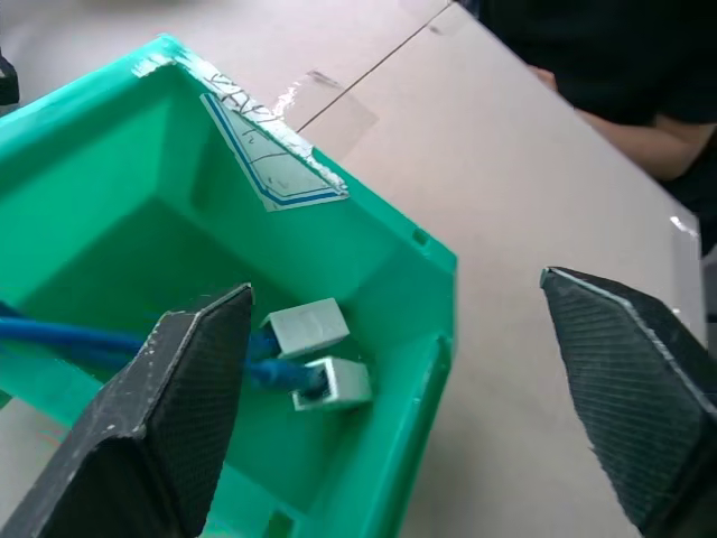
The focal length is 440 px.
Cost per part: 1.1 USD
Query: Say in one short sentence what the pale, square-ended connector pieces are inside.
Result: They are inside the green bin.
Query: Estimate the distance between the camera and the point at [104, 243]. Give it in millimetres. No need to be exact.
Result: 195 millimetres
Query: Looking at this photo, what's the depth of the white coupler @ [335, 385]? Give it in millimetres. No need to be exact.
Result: 192 millimetres
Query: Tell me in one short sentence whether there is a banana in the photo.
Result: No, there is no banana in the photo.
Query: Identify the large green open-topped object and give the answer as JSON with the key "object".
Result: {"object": "plastic bin"}
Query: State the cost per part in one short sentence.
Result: The cost per part is 1.1 USD.
